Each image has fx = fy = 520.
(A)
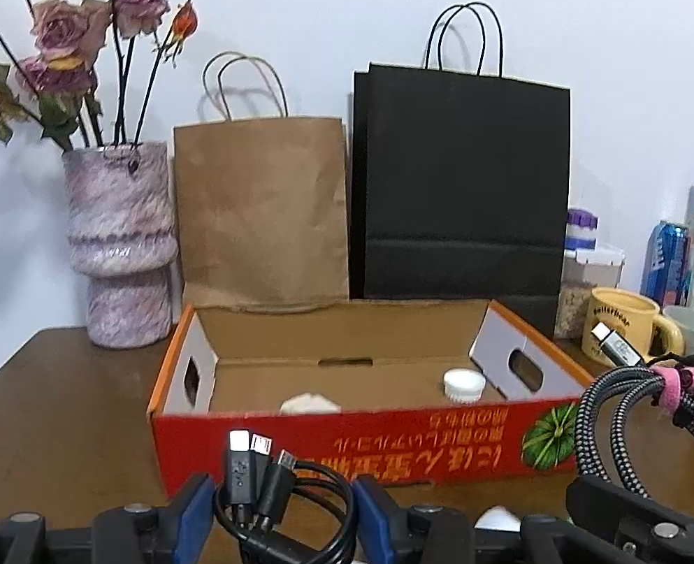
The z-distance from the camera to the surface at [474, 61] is 26.1 inches.
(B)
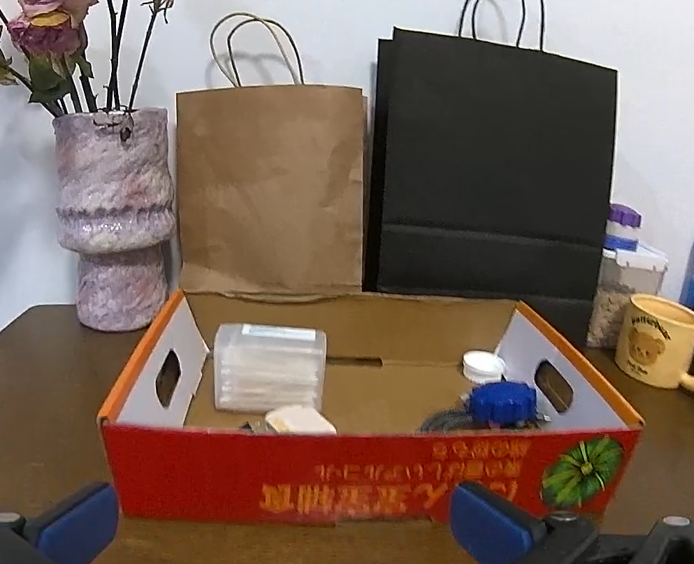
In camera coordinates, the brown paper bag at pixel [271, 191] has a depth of 21.7 inches.
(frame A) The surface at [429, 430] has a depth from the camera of 13.3 inches.
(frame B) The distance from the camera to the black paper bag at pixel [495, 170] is 20.2 inches.
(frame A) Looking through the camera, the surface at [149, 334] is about 23.4 inches away.
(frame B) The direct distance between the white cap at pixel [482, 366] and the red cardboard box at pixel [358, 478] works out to 9.6 inches.
